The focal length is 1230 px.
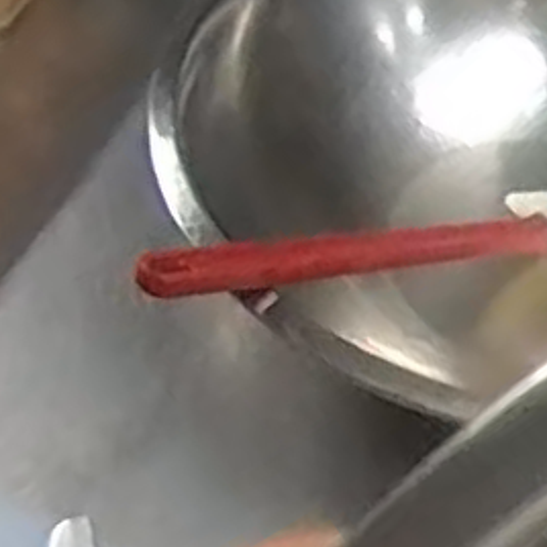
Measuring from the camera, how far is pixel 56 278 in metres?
0.67

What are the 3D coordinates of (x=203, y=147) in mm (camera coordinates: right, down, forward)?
(-41, -72, 702)

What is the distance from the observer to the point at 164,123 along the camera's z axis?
0.60 meters

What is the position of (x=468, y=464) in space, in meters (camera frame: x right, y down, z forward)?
(0.024, 0.023, 0.153)

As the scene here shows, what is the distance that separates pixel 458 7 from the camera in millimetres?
696

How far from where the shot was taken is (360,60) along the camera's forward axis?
0.71 meters

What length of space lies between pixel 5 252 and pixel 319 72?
0.683 ft

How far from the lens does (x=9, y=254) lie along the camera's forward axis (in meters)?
0.70

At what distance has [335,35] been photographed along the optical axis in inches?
27.62

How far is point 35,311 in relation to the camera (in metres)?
0.66

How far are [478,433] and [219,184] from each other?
57.7 centimetres

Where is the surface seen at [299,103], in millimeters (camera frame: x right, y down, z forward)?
(15, -99, 709)

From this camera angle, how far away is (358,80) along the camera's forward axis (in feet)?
2.33

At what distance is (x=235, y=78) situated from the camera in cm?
68.7

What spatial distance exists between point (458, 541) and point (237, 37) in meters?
0.55
